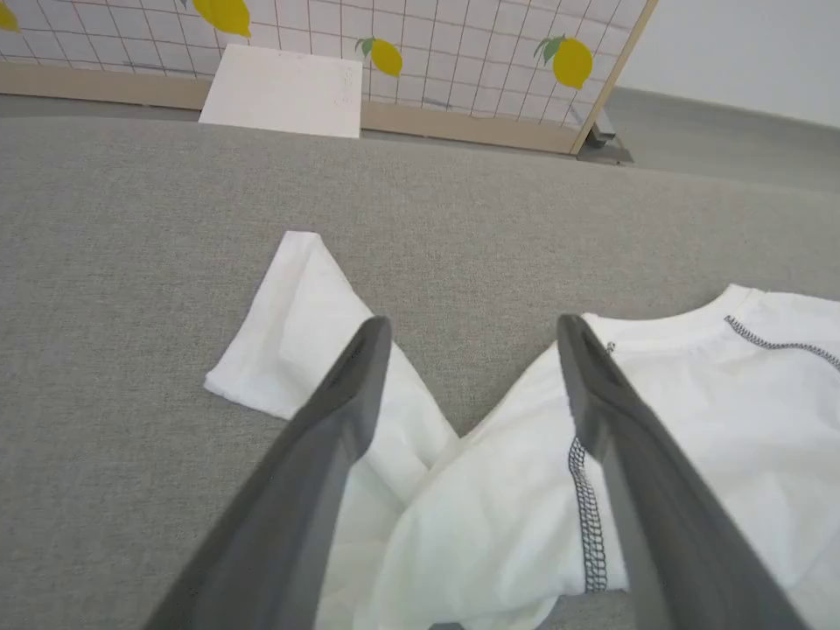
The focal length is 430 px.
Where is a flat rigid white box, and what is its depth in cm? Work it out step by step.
Position in the image: (281, 89)
Opposite edges: (211, 82), (360, 98)
Size in the image = √((360 - 211)² + (98 - 82)²) = 150 px
Actual size ≈ 22.0 cm
Depth = focal length × actual size / size in the image = 430 × 22.0 / 150 = 63.1 cm
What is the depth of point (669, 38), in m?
0.923
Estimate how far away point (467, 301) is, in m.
0.251
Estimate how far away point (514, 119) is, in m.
0.857
